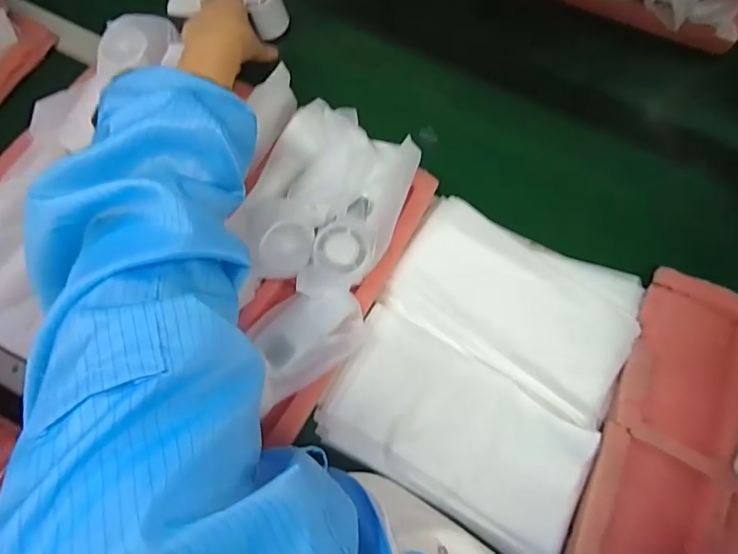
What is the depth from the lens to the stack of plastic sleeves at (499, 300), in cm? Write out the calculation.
Edges: (401, 259), (626, 360)
True span across the line of sight ≈ 25.3 cm
Span in pixels = sqrt((626 - 401)^2 + (360 - 259)^2) = 247 px
Focal length ≈ 470 px
Depth = focal length * true span / span in pixels = 470 * 25.3 / 247 = 48.1 cm
